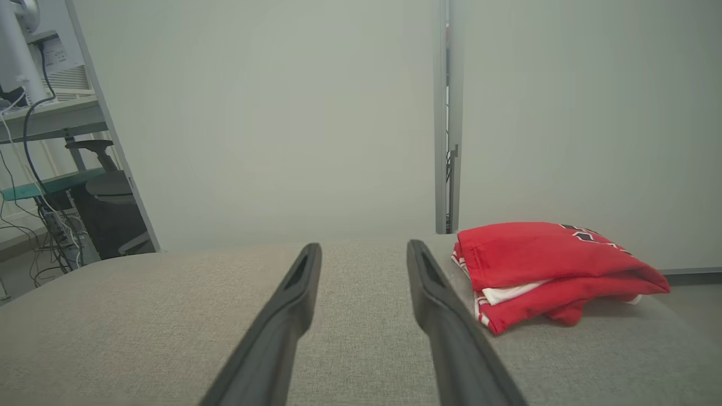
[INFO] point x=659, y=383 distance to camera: 22.3 centimeters
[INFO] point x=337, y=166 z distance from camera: 80.9 centimeters
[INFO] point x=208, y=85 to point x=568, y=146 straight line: 98.1 centimeters
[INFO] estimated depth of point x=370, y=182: 81.8 centimeters
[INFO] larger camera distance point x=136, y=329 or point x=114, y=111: point x=114, y=111
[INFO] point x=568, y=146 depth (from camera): 73.0 centimeters
